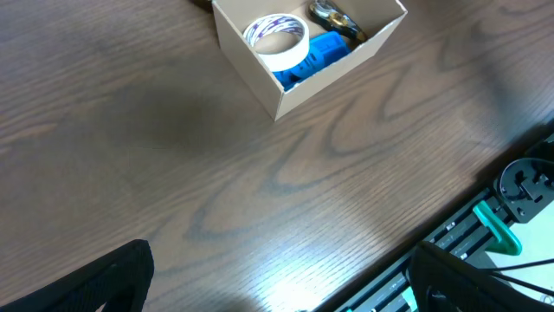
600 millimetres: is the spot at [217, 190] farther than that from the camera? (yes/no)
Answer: No
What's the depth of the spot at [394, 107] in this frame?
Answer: Around 418 millimetres
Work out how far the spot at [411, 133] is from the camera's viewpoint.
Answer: Around 412 millimetres
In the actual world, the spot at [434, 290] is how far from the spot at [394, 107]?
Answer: Around 377 millimetres
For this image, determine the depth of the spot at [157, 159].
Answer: Around 368 millimetres
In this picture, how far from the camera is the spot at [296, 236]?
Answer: Around 366 millimetres
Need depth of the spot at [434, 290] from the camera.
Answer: Around 82 millimetres
